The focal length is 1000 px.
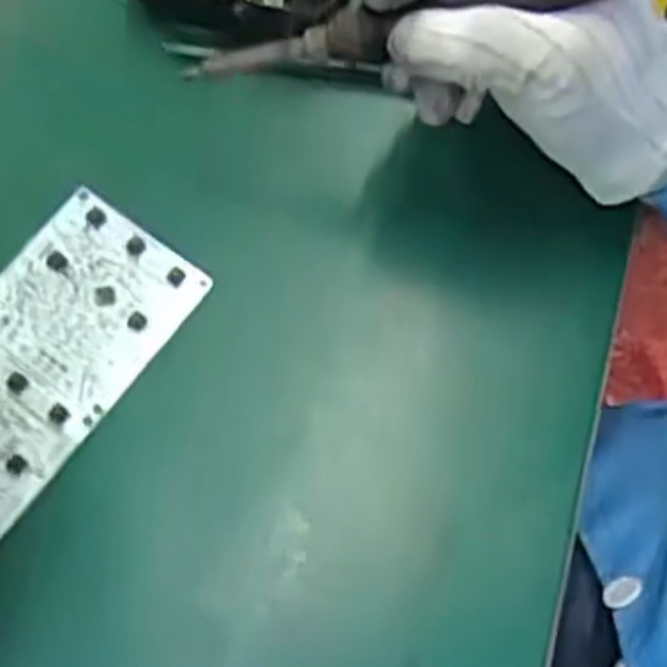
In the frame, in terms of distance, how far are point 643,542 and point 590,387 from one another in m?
0.095

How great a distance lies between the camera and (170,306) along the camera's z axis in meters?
0.392

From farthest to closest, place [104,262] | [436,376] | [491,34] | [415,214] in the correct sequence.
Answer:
[436,376], [415,214], [104,262], [491,34]

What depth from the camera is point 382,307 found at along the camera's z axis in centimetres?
49.2

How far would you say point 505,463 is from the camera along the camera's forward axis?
507mm

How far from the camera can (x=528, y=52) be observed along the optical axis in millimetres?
330

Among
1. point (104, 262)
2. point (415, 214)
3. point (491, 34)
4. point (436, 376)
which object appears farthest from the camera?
point (436, 376)

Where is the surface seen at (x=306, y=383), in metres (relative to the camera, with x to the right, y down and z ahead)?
(-0.015, 0.026, 0.513)

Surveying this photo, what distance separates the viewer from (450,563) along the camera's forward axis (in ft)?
1.720

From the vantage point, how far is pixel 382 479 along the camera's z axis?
522 mm

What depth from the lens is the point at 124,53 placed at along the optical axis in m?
0.545

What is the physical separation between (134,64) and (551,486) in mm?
314

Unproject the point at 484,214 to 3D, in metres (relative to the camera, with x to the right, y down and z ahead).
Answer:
(0.064, -0.051, 0.437)

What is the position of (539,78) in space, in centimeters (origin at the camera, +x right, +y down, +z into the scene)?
(6.7, -8.3, 33.3)

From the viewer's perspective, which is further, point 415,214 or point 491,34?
point 415,214

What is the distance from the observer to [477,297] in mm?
472

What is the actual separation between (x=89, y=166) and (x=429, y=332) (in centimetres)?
22.6

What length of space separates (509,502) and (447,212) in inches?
6.40

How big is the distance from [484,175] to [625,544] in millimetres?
219

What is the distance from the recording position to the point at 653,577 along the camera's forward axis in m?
0.482

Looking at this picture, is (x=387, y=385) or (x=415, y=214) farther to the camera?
(x=387, y=385)

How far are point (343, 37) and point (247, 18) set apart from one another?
0.080m
